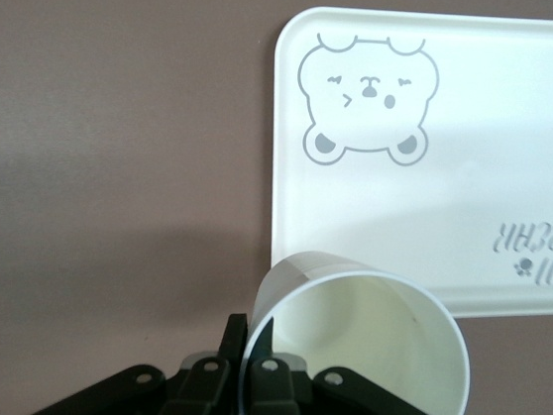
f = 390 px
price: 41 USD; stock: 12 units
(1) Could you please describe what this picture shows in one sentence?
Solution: A black gripper is holding the rim of a white cup beside a white tray with a grey cartoon bear printed on it, all above a plain brown surface.
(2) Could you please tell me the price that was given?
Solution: The price given is 41 USD.
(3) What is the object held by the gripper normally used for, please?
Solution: Holding drinks.
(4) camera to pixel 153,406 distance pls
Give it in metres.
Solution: approximately 0.108 m
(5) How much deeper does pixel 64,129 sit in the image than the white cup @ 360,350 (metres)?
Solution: approximately 0.051 m
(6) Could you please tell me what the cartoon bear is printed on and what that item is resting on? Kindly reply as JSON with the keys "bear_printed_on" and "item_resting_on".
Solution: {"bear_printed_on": "white tray", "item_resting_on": "brown surface"}
